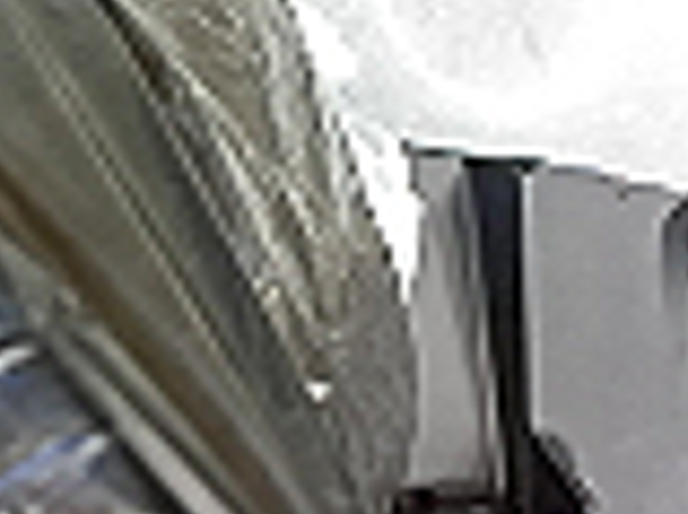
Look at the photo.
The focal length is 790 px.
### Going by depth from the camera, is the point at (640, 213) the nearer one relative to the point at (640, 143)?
Yep.

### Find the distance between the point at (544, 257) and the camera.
58.5 centimetres.

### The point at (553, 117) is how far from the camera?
97.5 centimetres.

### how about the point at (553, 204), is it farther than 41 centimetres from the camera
Yep.

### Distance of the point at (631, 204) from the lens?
63.0 centimetres.

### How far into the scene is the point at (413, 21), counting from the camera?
92.3 centimetres.

